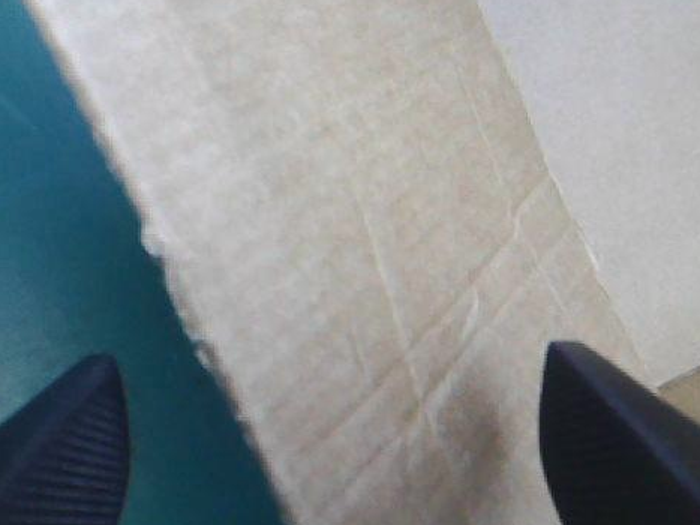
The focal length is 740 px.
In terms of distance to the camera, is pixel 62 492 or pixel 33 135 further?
pixel 33 135

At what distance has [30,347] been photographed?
20.4cm

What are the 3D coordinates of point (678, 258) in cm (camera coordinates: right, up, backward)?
(9.2, 0.1, -21.4)

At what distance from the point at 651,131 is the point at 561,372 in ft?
0.393

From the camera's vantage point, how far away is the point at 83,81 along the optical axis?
0.262ft

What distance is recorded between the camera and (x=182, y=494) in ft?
0.710

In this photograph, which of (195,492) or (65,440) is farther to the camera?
(195,492)

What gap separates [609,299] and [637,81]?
2.39 inches

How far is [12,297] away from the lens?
20.0 cm

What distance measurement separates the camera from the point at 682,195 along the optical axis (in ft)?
0.691

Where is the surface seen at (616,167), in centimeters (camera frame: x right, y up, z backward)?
(7.3, 2.6, -20.7)

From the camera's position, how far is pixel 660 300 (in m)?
0.216

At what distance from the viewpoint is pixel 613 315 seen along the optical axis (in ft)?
0.696

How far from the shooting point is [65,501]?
0.313 feet

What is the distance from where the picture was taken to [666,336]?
21.9 cm

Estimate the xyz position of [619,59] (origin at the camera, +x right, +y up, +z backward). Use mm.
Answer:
(73, 55, -200)

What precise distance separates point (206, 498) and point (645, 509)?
15.4cm

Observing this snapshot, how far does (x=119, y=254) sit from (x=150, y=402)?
0.141 ft

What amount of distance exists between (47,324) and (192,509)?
0.220 feet

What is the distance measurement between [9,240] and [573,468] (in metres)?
0.154
